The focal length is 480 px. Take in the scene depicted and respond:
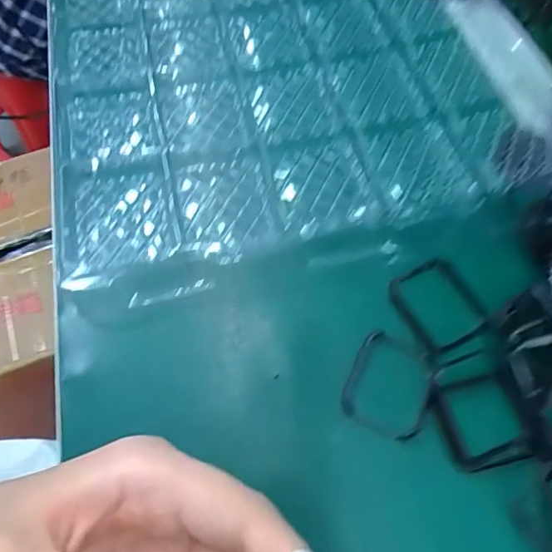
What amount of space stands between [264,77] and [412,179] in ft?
0.41

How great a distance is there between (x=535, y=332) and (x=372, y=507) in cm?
10.8

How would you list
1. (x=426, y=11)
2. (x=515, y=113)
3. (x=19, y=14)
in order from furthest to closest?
(x=19, y=14)
(x=426, y=11)
(x=515, y=113)

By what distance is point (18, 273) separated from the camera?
0.60m

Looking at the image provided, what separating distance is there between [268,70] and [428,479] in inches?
10.38

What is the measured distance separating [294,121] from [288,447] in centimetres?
19.3

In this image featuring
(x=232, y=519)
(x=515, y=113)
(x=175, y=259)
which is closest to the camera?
(x=232, y=519)

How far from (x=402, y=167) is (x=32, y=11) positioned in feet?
2.08

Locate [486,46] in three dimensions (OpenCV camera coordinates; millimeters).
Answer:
(142, -156, 320)

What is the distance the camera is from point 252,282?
24.6 cm

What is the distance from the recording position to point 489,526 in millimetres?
218

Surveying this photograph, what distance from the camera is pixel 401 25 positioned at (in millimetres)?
338

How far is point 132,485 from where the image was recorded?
0.472 feet

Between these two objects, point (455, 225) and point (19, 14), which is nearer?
point (455, 225)

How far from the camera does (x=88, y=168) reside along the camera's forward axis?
0.28m

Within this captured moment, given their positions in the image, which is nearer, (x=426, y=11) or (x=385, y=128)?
(x=385, y=128)

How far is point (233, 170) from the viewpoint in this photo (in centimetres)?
28.5

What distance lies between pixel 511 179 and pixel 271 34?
19.4 cm

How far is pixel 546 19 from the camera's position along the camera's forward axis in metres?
0.35

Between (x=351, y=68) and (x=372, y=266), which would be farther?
(x=351, y=68)

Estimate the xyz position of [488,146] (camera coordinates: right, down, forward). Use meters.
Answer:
(0.129, -0.080, 0.293)

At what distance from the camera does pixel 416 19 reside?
0.34 metres

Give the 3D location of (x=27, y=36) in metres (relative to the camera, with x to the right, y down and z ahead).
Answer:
(-0.363, -0.350, 0.650)
